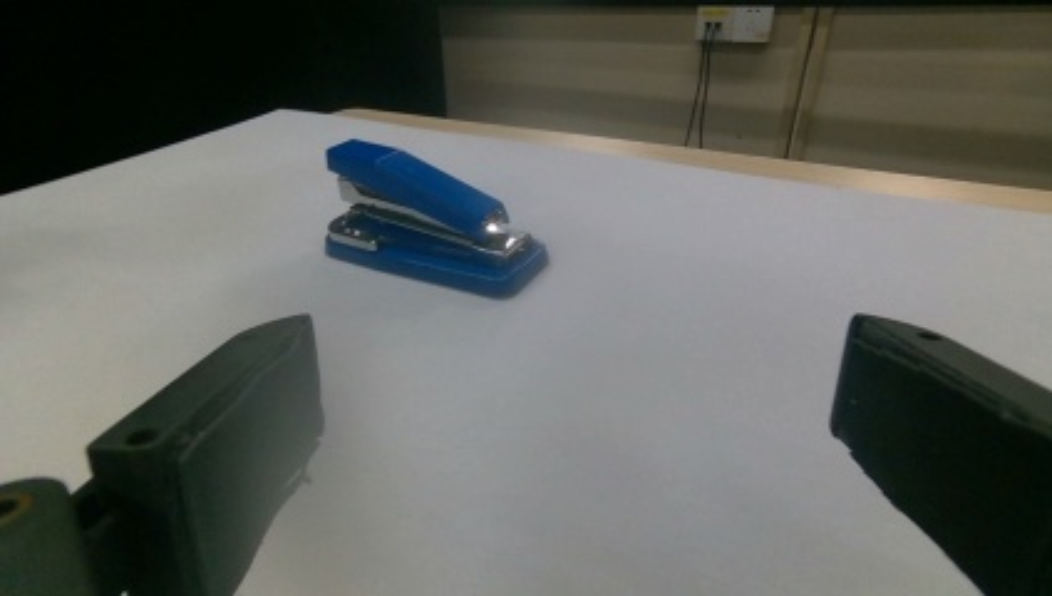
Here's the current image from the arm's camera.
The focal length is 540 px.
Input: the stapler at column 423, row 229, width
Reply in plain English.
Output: Around 5.9 centimetres across.
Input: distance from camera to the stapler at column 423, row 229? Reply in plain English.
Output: Roughly 29.7 centimetres.
